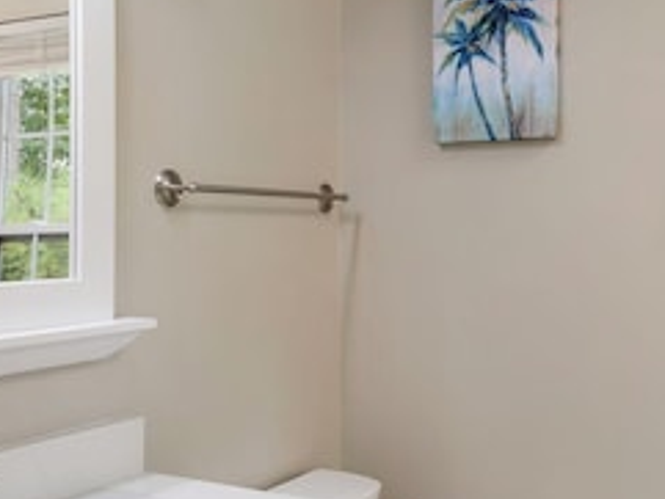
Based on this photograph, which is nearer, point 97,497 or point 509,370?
point 97,497

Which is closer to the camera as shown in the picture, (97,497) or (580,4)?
(97,497)

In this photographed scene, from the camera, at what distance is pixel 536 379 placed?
6.54 ft

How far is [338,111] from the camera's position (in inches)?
89.0

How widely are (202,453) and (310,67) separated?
974 mm

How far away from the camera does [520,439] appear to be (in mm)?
2016

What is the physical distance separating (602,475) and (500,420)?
267 mm

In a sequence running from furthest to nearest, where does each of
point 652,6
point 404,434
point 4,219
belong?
point 404,434 → point 652,6 → point 4,219

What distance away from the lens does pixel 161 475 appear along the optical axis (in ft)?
5.28

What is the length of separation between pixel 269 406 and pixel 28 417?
0.68m

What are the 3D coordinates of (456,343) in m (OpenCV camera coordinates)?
(0.31, 0.23, 2.10)

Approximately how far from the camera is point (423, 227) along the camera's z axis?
2146 mm

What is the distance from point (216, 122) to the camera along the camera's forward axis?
6.02 ft

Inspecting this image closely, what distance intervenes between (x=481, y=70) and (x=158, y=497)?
121cm

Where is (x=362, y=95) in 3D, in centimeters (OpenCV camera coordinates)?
(8, -41, 223)

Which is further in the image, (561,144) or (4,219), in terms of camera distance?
(561,144)

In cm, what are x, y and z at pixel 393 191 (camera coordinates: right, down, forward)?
(16, -15, 219)

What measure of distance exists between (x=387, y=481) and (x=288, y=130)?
931 mm

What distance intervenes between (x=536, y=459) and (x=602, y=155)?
2.39ft

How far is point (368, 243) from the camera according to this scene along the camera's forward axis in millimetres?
2234

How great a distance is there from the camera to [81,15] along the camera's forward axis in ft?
4.89

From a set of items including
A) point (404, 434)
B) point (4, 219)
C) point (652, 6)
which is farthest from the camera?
point (404, 434)

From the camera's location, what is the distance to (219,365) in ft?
6.07
